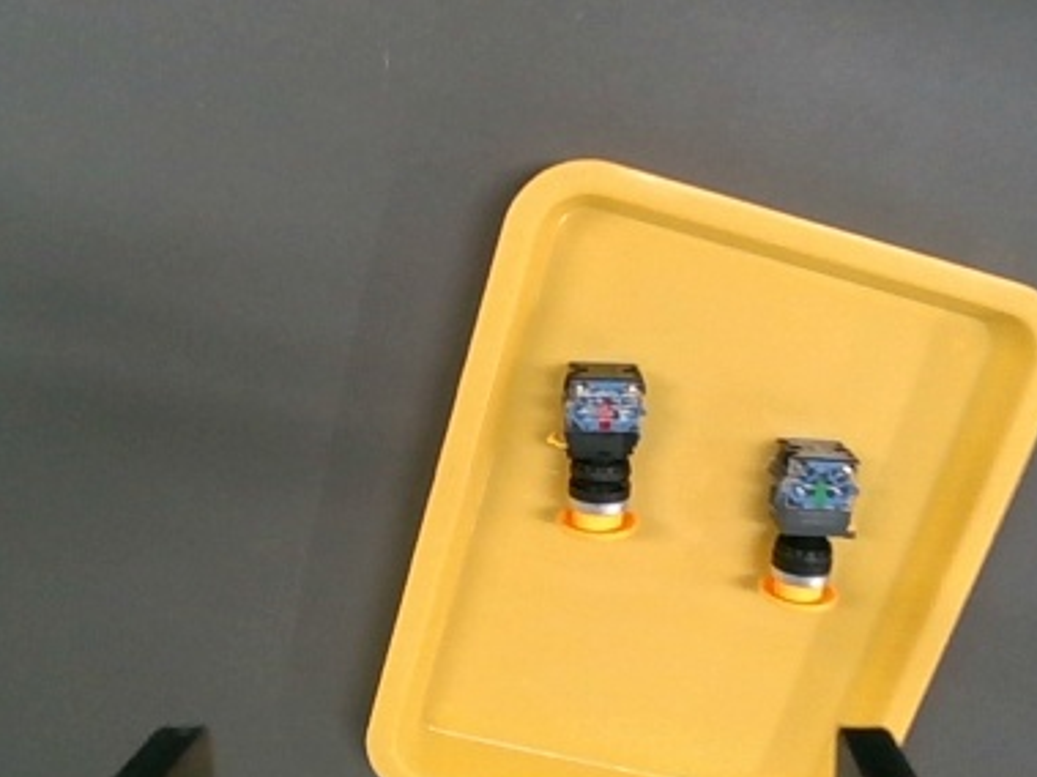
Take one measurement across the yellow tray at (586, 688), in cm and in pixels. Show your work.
Physical span ~ 26.5 cm
Edges: (439, 460), (959, 610)
Span in pixels = sqrt((959 - 439)**2 + (610 - 460)**2) = 541 px
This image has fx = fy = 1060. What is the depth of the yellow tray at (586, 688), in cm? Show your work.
Depth = focal length * physical span / span in pixels = 1060 * 26.5 / 541 = 51.9 cm
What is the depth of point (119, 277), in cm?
47.9
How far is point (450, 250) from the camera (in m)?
0.482
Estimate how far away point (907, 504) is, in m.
0.531
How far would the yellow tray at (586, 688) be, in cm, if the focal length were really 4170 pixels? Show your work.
Depth = focal length * physical span / span in pixels = 4170 * 26.5 / 541 = 204.3 cm
